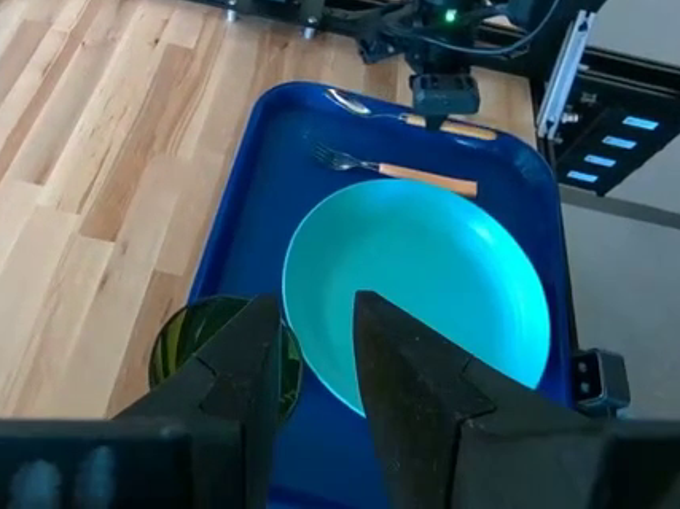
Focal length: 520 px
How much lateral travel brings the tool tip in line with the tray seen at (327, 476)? right: 1.3 inches
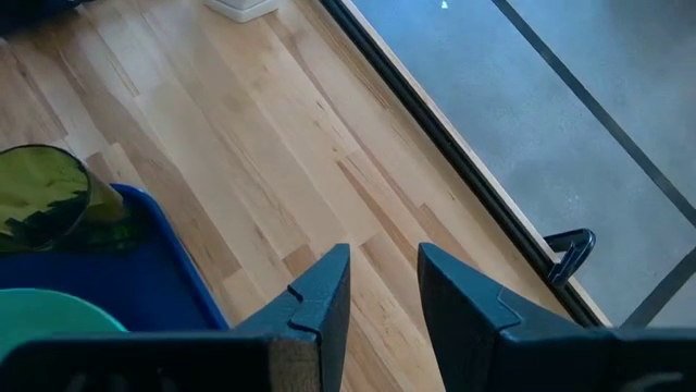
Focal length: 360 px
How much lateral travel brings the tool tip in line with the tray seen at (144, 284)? left: 10.3 inches
